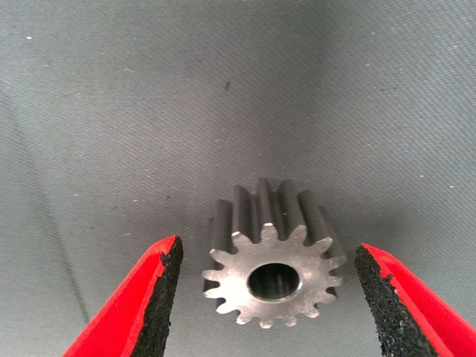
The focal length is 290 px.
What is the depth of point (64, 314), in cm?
12.2
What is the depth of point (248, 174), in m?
0.091
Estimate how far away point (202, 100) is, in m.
0.079
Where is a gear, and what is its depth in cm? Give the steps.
Position in the image: (275, 275)
Edges: (262, 327), (290, 183)
Span in pixels = sqrt((290 - 262)^2 + (327 - 183)^2) = 147 px
Physical span ≈ 4.5 cm
Distance = focal length * physical span / span in pixels = 290 * 4.5 / 147 = 8.9 cm
